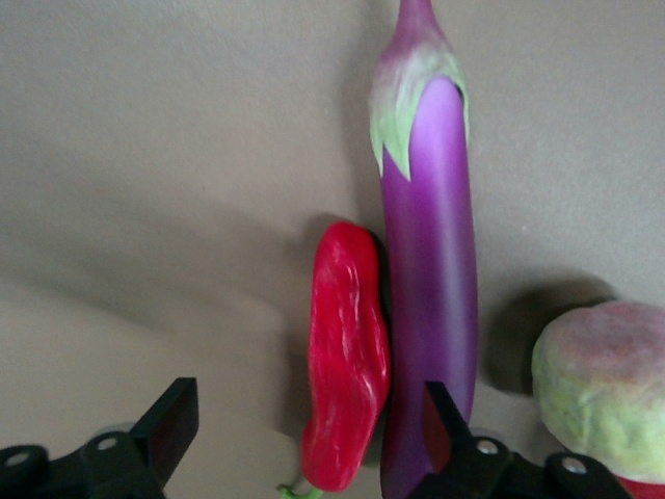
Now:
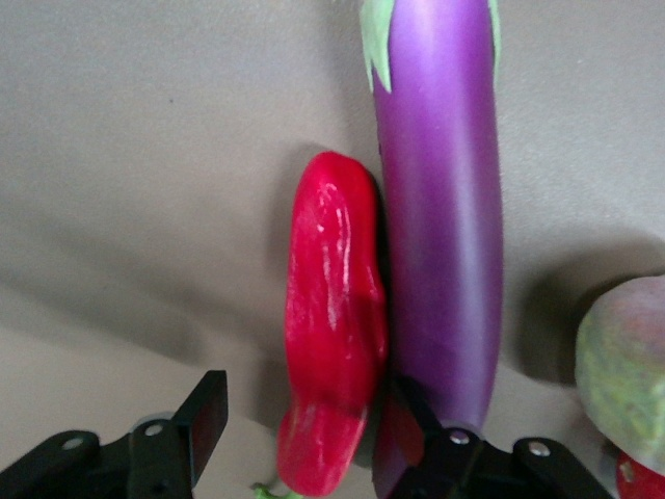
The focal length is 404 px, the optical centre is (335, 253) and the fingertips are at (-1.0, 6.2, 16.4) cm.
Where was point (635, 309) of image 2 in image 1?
[569, 336]
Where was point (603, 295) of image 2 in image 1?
[550, 323]
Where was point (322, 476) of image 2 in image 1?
[339, 475]
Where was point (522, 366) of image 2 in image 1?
[492, 381]
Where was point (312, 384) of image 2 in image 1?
[329, 401]
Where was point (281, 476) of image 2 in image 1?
[305, 476]
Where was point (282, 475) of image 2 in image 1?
[306, 475]
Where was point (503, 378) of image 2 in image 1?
[478, 392]
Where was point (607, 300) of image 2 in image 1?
[550, 329]
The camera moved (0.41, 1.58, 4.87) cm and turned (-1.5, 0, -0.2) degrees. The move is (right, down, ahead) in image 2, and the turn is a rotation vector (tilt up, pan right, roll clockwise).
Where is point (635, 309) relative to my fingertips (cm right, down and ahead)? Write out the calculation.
Same point in image 1: (569, 336)
Lens distortion: small
Corrected for the turn = (569, 336) rotated by (1.5, 0, 0.2) degrees = (568, 326)
Shift in x = 568 - 635 = -67 px
Pixels from centre = 568 - 335 = 233 px
Depth = (focal length * move right - pixels from centre * move ahead) / shift = (404 * 0.41 - 233 * 4.87) / (-67) = (165.64 - 1134.71) / (-67) = -969.07 / (-67) = 14.5 cm
Right of the camera = (x - centre x) * depth / focal length = (635 - 335) * 14.5 / 404 = 10.8 cm
Down from the camera = (y - centre y) * depth / focal length = (309 - 253) * 14.5 / 404 = 2.0 cm
Offset = (right, down, depth) - fingertips = (10.8, 2.0, 14.5) - (-1.0, 6.2, 16.4) = (11.8, -4.2, -1.9) cm
Between the fingers? no
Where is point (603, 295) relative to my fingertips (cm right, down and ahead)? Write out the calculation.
Same point in image 1: (550, 323)
Lens distortion: small
Corrected for the turn = (550, 323) rotated by (1.5, 0, 0.2) degrees = (549, 313)
Shift in x = 549 - 603 = -54 px
Pixels from centre = 549 - 335 = 214 px
Depth = (focal length * move right - pixels from centre * move ahead) / shift = (404 * 0.41 - 214 * 4.87) / (-54) = (165.64 - 1042.18) / (-54) = -876.54 / (-54) = 16.2 cm
Right of the camera = (x - centre x) * depth / focal length = (603 - 335) * 16.2 / 404 = 10.7 cm
Down from the camera = (y - centre y) * depth / focal length = (295 - 253) * 16.2 / 404 = 1.7 cm
Offset = (right, down, depth) - fingertips = (10.7, 1.7, 16.2) - (-1.0, 6.2, 16.4) = (11.7, -4.5, -0.2) cm
Between the fingers? no
